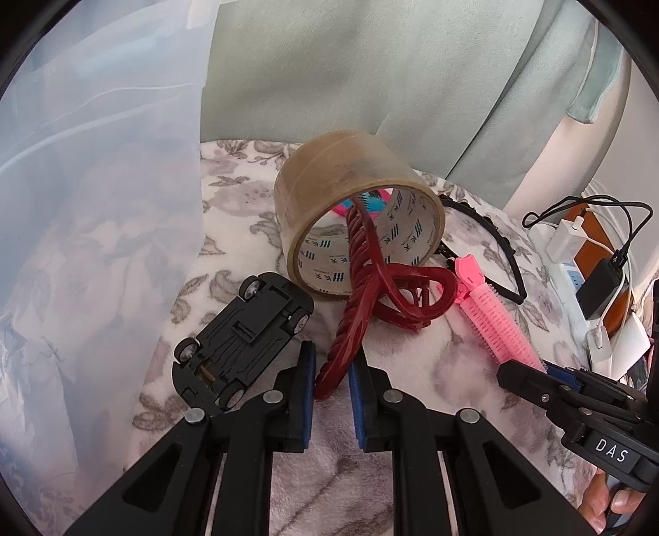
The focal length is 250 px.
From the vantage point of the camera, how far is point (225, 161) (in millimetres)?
230

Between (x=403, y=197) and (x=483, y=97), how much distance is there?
0.578ft

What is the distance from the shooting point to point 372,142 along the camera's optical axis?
0.368 ft

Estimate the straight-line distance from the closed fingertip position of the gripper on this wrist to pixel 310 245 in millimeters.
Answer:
71

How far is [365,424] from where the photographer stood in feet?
0.224

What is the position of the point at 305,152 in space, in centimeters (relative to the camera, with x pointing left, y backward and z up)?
(1.1, -11.2, 6.4)

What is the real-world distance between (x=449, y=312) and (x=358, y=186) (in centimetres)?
11.9

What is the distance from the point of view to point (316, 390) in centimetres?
10.0

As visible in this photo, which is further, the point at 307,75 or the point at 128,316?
the point at 307,75

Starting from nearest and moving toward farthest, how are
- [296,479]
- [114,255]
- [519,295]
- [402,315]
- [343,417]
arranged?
[114,255]
[296,479]
[343,417]
[402,315]
[519,295]

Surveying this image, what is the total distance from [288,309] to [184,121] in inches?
3.92

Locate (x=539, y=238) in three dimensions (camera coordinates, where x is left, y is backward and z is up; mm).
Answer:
(-300, -260, 64)

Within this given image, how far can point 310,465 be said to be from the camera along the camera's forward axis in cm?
9.2

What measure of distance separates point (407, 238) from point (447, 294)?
48 mm

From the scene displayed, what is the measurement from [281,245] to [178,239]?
0.071m

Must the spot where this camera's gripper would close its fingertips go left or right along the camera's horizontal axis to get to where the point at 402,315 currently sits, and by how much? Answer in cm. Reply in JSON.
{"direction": "right", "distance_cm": 4.0}

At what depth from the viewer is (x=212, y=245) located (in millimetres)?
158

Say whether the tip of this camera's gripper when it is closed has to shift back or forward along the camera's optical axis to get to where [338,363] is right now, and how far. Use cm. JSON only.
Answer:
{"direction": "back", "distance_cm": 3.0}

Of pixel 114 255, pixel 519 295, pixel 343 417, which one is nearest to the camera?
pixel 114 255

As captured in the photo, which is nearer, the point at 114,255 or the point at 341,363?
the point at 114,255

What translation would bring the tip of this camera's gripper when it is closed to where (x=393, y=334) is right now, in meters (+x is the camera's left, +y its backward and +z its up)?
(-0.039, -0.013, 0.005)

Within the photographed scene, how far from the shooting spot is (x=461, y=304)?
6.27 inches

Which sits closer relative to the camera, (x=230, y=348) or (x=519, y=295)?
(x=230, y=348)

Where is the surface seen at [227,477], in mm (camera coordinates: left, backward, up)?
(24, -44, -47)

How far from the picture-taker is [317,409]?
11.0cm

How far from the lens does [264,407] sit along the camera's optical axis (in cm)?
7.3

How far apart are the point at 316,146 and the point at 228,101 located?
179 mm
